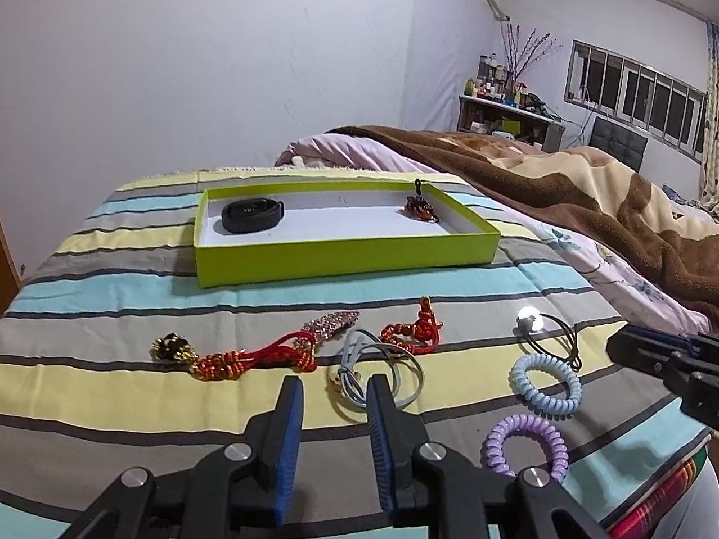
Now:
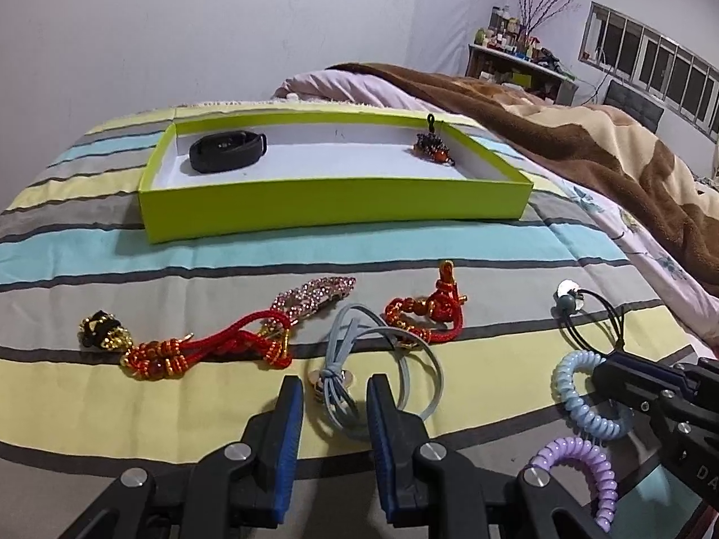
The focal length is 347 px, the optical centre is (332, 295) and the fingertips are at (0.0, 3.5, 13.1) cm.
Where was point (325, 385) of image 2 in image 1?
[342, 378]
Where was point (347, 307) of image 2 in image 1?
[354, 331]
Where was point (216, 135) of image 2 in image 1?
[242, 201]
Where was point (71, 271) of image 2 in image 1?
[135, 305]
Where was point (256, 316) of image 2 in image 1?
[291, 336]
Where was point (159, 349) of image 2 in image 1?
[222, 359]
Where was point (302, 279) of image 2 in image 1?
[320, 313]
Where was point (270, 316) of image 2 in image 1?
[301, 335]
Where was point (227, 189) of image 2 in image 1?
[259, 248]
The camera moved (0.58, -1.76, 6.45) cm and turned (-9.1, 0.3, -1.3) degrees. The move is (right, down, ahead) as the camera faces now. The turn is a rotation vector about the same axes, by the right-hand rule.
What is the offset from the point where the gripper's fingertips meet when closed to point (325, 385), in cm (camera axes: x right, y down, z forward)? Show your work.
In image 1: (342, 378)
Lens distortion: small
Without the rotation = (342, 378) rotated by (9.1, -0.3, 1.3) degrees = (339, 322)
Disparity in y = 322 - 385 = -63 px
Pixels from centre = 322 - 295 = 27 px
Depth = (focal length · move down - pixels from centre · move ahead) / disparity = (347 · (-1.76) - 27 · 6.45) / (-63) = (-610.72 - 174.15) / (-63) = -784.87 / (-63) = 12.5 cm
Right of the camera = (x - centre x) · depth / focal length = (325 - 332) · 12.5 / 347 = -0.3 cm
Down from the camera = (y - centre y) · depth / focal length = (385 - 295) · 12.5 / 347 = 3.2 cm
From the fingertips = (right, down, depth) - fingertips = (-0.3, 3.2, 12.5) - (0.0, 3.5, 13.1) = (-0.3, -0.3, -0.6) cm
Between the fingers? yes
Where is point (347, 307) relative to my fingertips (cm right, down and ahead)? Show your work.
In image 1: (354, 331)
Lens distortion: small
Without the rotation = (354, 331) rotated by (9.1, -0.3, 1.3) degrees = (352, 276)
Disparity in y = 276 - 307 = -31 px
Pixels from centre = 276 - 295 = -19 px
Depth = (focal length · move down - pixels from centre · move ahead) / disparity = (347 · (-1.76) - (-19) · 6.45) / (-31) = (-610.72 - (-122.55)) / (-31) = -488.17 / (-31) = 15.7 cm
Right of the camera = (x - centre x) · depth / focal length = (347 - 332) · 15.7 / 347 = 0.7 cm
Down from the camera = (y - centre y) · depth / focal length = (307 - 295) · 15.7 / 347 = 0.5 cm
From the fingertips = (right, down, depth) - fingertips = (0.7, 0.5, 15.7) - (0.0, 3.5, 13.1) = (0.7, -3.0, 2.6) cm
Between the fingers? no
